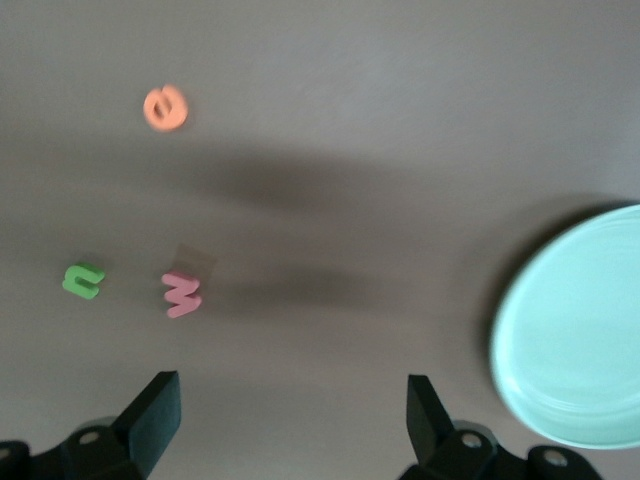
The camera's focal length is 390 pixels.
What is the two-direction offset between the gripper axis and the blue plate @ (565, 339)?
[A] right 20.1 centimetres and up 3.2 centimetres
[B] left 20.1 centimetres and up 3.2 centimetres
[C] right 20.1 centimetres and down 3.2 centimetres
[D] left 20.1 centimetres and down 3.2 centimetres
[C]
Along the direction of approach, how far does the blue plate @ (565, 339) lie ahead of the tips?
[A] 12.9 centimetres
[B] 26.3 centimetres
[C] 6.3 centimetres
[A]
